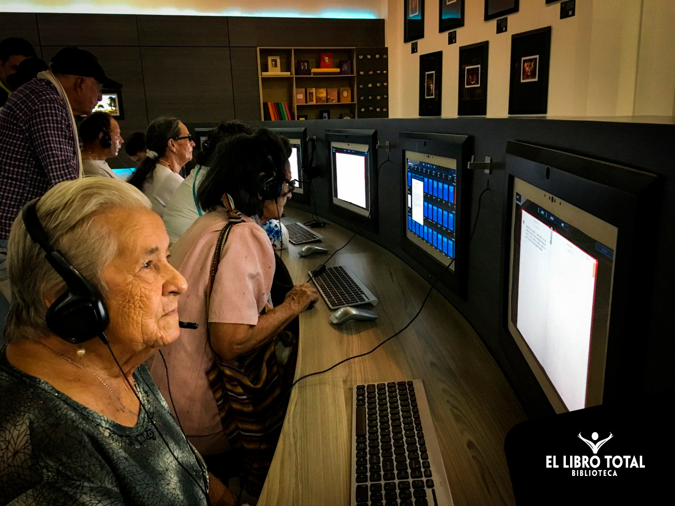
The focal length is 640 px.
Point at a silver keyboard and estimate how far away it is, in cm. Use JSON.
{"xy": [342, 288], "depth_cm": 186.9}
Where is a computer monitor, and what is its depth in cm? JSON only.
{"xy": [576, 272], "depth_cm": 85.7}
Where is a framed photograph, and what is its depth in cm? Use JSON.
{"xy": [530, 72], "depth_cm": 337.2}
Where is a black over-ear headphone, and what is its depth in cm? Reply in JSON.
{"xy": [77, 295], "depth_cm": 87.3}
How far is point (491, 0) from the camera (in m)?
3.677
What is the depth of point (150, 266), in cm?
99.3
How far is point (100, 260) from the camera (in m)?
0.924
